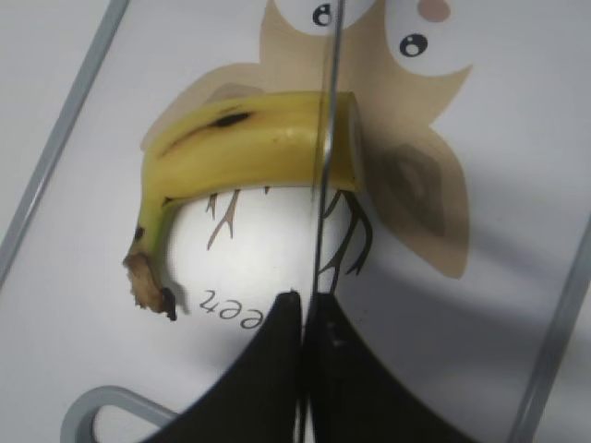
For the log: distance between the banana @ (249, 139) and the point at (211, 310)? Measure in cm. The 3D distance between the banana @ (249, 139) and the point at (211, 310) comes to 7 cm.
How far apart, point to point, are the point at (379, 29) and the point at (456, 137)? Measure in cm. Straight-line distance, the point at (379, 29) to the point at (456, 137): 6 cm.
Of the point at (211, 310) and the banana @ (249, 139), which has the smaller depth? The nearer to the camera, of the point at (211, 310) and the banana @ (249, 139), is the banana @ (249, 139).
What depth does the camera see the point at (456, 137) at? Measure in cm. As far as I can tell, the point at (456, 137) is 18 cm from the camera.
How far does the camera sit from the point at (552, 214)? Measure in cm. The point at (552, 214) appears at a camera distance of 18 cm.
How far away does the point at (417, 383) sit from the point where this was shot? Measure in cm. The point at (417, 383) appears at a camera distance of 18 cm.
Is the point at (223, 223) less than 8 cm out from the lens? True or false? False
